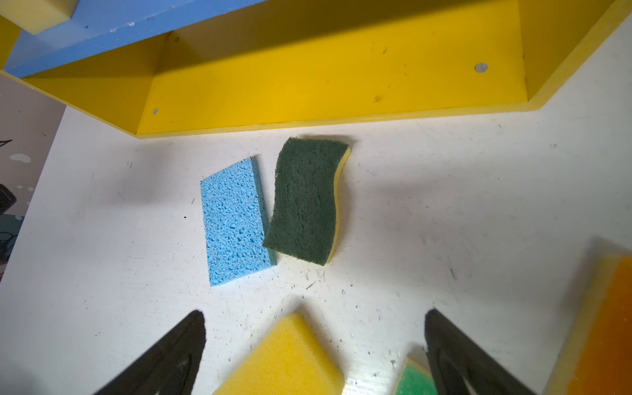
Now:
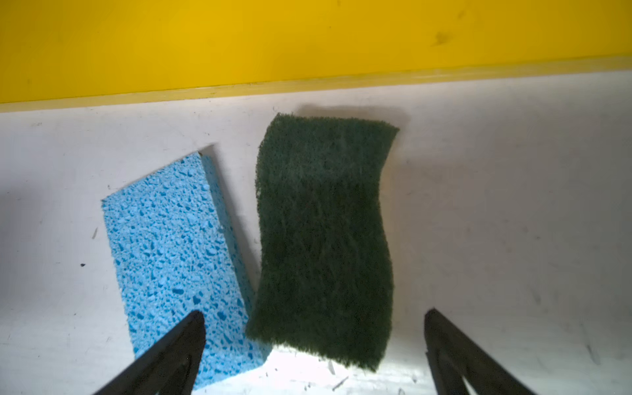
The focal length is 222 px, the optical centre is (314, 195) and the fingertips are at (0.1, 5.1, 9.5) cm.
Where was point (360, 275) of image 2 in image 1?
[319, 216]
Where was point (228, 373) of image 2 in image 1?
[252, 269]
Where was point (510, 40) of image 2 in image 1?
[414, 99]
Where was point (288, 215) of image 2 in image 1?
[288, 186]
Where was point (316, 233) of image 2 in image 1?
[301, 195]
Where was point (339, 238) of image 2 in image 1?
[311, 198]
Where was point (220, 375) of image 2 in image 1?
[248, 270]
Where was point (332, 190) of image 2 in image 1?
[311, 174]
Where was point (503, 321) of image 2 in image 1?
[403, 253]
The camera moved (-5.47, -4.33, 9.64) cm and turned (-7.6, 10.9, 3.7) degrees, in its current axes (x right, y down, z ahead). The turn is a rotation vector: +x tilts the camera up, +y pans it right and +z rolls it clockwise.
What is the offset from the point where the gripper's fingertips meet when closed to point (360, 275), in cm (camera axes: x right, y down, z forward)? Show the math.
Same point in image 1: (319, 216)
Lens distortion: small
Corrected for the turn = (319, 216) rotated by (7.6, -10.9, -3.7) degrees = (277, 188)
Disparity in y = 188 − 275 = -87 px
Pixels from centre = 188 − 195 = -7 px
Depth = (focal length × move down − pixels from centre × move ahead) ÷ disparity = (222 × (-4.33) − (-7) × 9.64) ÷ (-87) = (-961.26 − (-67.48)) ÷ (-87) = -893.78 ÷ (-87) = 10.3 cm
Right of the camera ≈ 2.1 cm
Down from the camera ≈ 3.5 cm
Offset = (right, down, depth) − fingertips = (2.1, 3.5, 10.3) − (0.1, 5.1, 9.5) = (2.0, -1.6, 0.8) cm
Would closing now pinch that exact spot? maybe
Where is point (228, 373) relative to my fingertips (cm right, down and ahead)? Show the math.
Same point in image 1: (252, 269)
Lens distortion: small
Corrected for the turn = (252, 269) rotated by (7.6, -10.9, -3.7) degrees = (211, 247)
Disparity in y = 247 − 373 = -126 px
Pixels from centre = 247 − 195 = 52 px
Depth = (focal length × move down − pixels from centre × move ahead) ÷ disparity = (222 × (-4.33) − 52 × 9.64) ÷ (-126) = (-961.26 − 501.28) ÷ (-126) = -1462.54 ÷ (-126) = 11.6 cm
Right of the camera ≈ -4.5 cm
Down from the camera ≈ 8.7 cm
Offset = (right, down, depth) − fingertips = (-4.5, 8.7, 11.6) − (0.1, 5.1, 9.5) = (-4.6, 3.6, 2.1) cm
Would closing now pinch that exact spot? no
